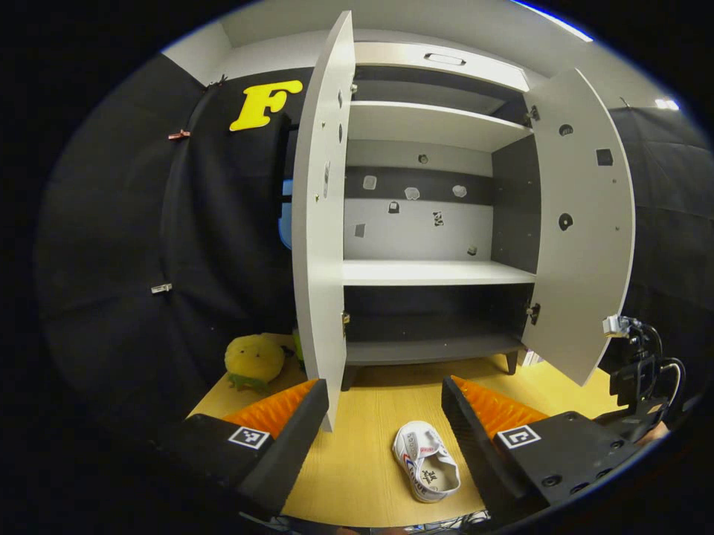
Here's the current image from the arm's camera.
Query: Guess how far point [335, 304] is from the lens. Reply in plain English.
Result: Estimated at 0.356 m.
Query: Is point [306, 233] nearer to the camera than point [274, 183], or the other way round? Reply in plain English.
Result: The closer one is point [306, 233].
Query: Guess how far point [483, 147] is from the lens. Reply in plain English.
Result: The camera is 0.607 m from point [483, 147].
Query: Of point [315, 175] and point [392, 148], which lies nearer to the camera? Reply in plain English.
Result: Point [315, 175] sits closer.
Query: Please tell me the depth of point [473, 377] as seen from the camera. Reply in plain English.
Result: Maybe 0.511 m.
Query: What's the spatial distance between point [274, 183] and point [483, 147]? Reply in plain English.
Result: approx 0.738 m
